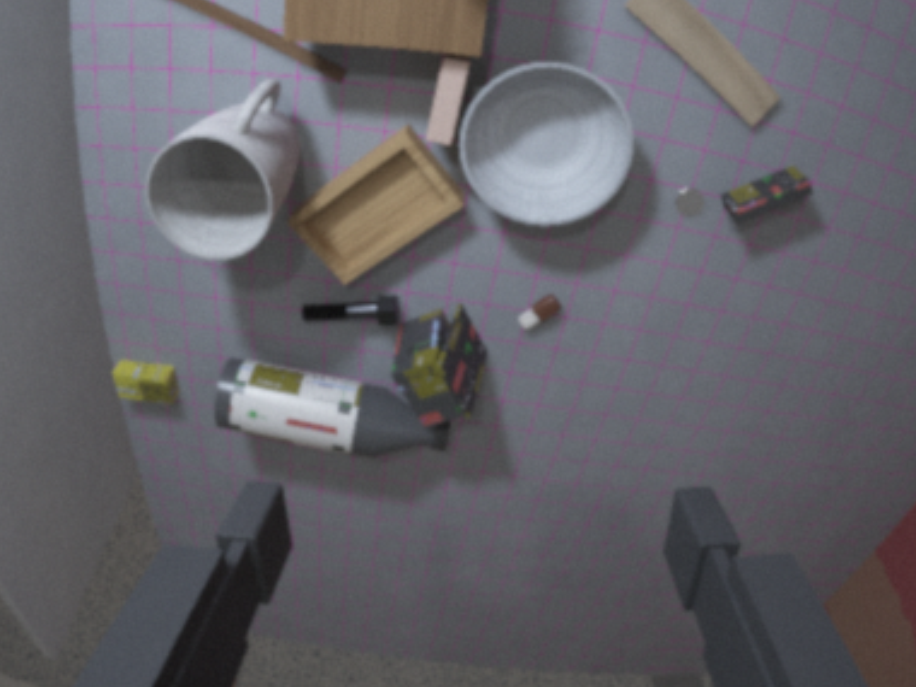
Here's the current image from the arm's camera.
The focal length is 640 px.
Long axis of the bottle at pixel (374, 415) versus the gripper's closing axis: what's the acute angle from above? 13°
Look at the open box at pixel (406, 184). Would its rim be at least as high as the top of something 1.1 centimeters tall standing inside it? Yes
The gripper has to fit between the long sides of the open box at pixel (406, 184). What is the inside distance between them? 5.5 centimeters
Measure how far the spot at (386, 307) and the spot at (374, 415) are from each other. 9.9 centimeters
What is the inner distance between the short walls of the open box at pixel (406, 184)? 10.3 centimeters
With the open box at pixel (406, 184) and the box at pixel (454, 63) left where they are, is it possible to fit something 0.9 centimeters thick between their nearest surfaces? Yes
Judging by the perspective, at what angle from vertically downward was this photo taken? 36°
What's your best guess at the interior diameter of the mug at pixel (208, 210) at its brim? 8.5 centimeters
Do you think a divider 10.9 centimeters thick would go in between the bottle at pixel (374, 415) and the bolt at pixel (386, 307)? No
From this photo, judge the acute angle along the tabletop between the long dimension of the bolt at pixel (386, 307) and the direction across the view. 3°
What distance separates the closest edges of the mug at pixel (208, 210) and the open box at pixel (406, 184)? 2.0 centimeters
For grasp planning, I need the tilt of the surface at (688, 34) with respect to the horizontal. 0°
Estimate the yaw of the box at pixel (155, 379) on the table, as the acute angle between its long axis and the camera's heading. 87°
